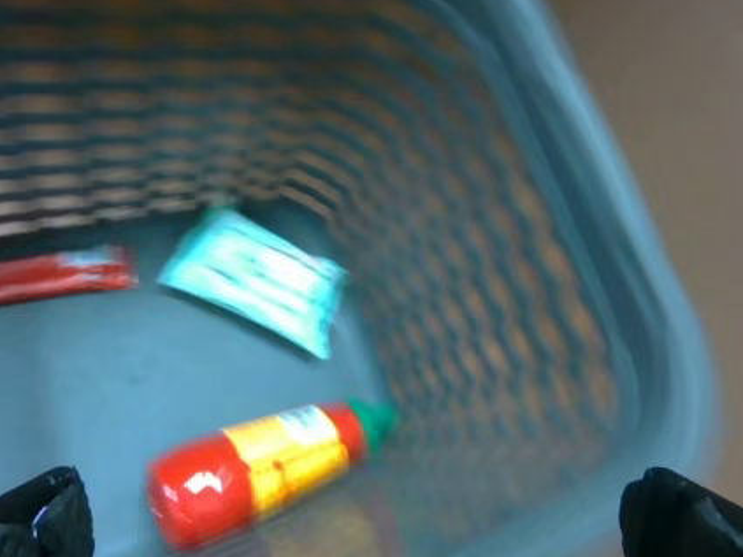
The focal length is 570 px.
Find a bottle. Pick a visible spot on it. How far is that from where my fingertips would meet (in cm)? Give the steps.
Where the fingertips would meet: at (359, 500), depth ≈ 9.5 cm
Bottle: at (241, 471), depth ≈ 35.0 cm
Forward = object depth − fingertip depth = 35.0 − 9.5 = 25.5 cm
Right of the fingertips ≈ -7.5 cm
Down from the fingertips ≈ 7.3 cm
Distance = √(forward² + right² + down²) = √(25.5² + (-7.5)² + 7.3²) = 27.6 cm
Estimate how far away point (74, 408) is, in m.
0.38
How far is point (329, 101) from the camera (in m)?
0.37
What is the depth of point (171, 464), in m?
0.35
